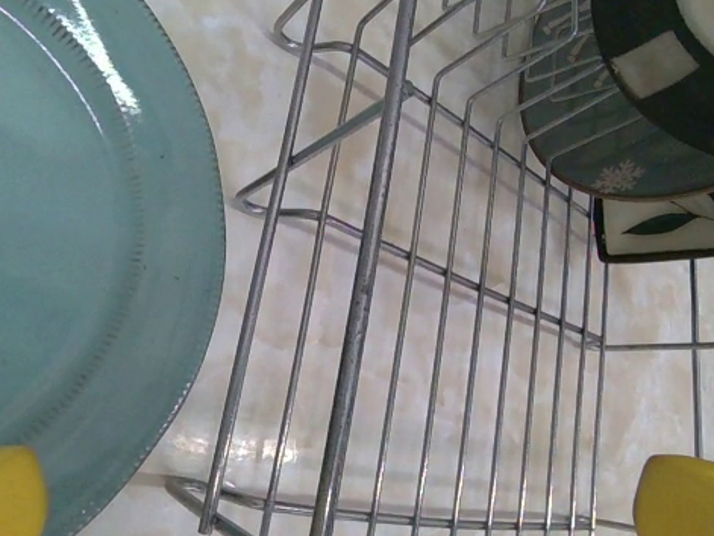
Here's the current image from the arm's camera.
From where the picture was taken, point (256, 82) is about 10.1 in away.
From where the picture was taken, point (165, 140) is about 8.1 in away.
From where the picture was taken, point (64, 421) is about 7.0 in away.
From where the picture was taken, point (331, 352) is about 10.5 in away.
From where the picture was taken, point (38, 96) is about 7.3 in away.
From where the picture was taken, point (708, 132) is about 9.2 in away.
